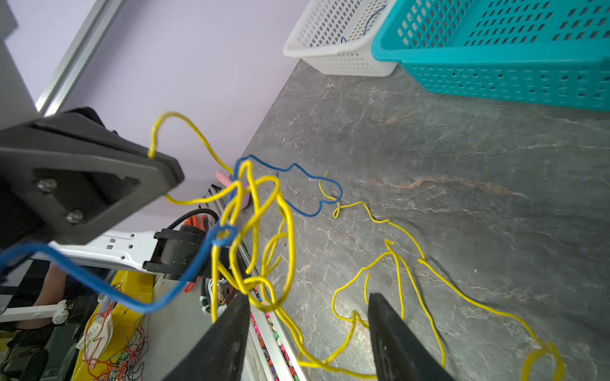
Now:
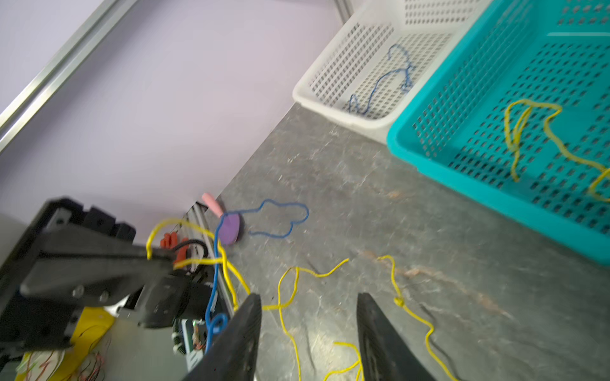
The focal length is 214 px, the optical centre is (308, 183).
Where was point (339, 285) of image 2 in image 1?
[345, 217]
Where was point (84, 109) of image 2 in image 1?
[100, 100]
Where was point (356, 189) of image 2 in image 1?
[355, 127]
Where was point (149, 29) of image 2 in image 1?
[145, 16]
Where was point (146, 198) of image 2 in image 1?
hidden
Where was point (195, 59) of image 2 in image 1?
[191, 40]
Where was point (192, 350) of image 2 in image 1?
[218, 307]
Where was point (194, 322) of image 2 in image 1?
[218, 282]
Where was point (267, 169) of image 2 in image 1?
[271, 137]
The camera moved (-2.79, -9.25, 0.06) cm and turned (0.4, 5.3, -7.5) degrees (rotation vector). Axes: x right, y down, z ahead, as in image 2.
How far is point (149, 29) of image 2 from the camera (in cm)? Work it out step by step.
Same point in image 1: (145, 16)
Lens distortion: small, but non-square pixels can throw off triangulation
Depth by eye ~ 44.8 cm
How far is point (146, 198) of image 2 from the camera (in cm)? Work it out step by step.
Same point in image 1: hidden, so can't triangulate
Depth by eye ~ 58.4 cm
